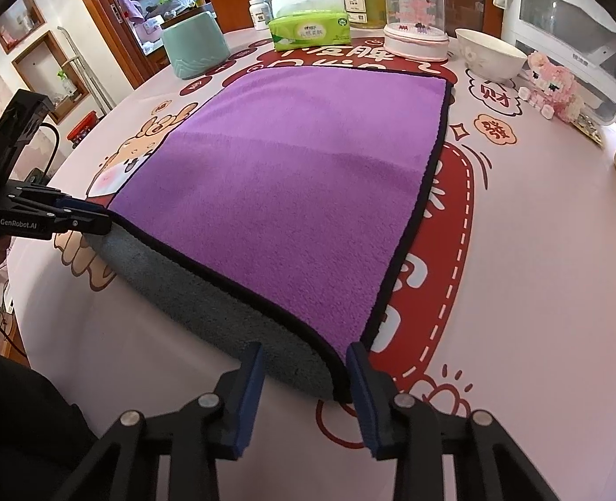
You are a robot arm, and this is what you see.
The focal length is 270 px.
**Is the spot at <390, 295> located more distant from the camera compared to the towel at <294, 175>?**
Nope.

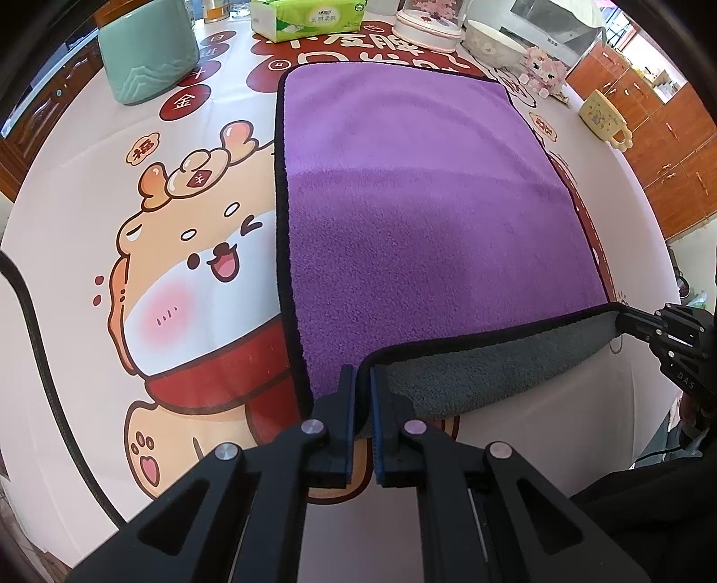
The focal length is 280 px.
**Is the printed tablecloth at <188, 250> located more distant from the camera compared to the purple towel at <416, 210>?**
Nope.

